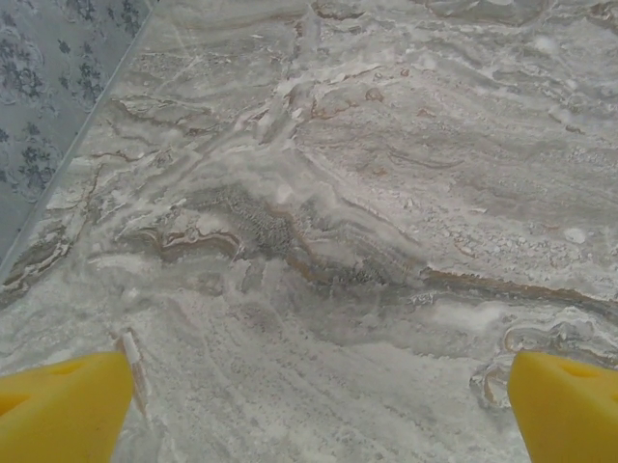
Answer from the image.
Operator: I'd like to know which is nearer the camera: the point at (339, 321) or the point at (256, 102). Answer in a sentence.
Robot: Comparing how far the point at (339, 321) and the point at (256, 102) are from the camera, the nearer is the point at (339, 321).
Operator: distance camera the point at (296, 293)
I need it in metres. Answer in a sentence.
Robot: The point at (296, 293) appears at a camera distance of 0.218 m.
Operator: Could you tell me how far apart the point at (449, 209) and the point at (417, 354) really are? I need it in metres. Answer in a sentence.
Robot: The point at (449, 209) and the point at (417, 354) sit about 0.091 m from each other.
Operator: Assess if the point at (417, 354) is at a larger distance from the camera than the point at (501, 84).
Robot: no
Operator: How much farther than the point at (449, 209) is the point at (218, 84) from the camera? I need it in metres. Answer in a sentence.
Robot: Measured from the camera, the point at (218, 84) sits behind the point at (449, 209) by 0.086 m.
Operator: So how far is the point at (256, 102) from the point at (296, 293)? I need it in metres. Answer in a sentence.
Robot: The segment joining the point at (256, 102) and the point at (296, 293) has a length of 0.165 m.
